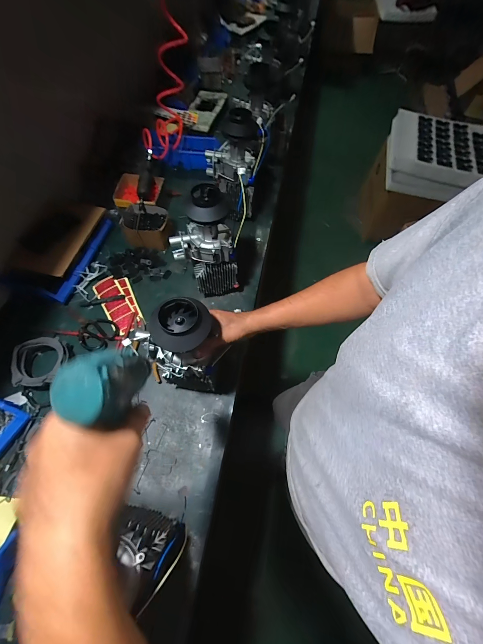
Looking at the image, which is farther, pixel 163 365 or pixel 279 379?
pixel 279 379

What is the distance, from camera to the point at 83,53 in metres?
1.029

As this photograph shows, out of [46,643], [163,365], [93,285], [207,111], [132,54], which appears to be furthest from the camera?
[207,111]

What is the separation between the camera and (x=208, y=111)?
1311mm

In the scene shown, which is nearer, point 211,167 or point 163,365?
point 163,365

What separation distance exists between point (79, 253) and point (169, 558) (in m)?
0.862

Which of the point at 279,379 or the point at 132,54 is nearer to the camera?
the point at 132,54

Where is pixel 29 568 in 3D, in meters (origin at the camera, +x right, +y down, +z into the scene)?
(-0.117, 0.136, 0.147)

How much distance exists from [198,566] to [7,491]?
1.530ft

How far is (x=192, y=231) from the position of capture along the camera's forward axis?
70.1 cm

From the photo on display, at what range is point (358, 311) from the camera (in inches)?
17.67

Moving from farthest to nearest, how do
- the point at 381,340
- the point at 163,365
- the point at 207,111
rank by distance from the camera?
the point at 207,111 → the point at 163,365 → the point at 381,340

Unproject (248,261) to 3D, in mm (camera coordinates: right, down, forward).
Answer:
(25, -209, 913)

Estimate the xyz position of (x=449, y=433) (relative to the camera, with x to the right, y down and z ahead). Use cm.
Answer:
(12.3, 6.6, 15.7)

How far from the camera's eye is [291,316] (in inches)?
19.08

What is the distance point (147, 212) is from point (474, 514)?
1.034 metres

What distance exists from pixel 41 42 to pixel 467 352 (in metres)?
1.652

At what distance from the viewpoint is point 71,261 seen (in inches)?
33.09

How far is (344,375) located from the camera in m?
0.274

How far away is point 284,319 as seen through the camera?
491 mm

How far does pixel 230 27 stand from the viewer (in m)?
1.852

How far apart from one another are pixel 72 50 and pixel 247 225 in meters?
0.962

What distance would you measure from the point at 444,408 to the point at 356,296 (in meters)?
0.294
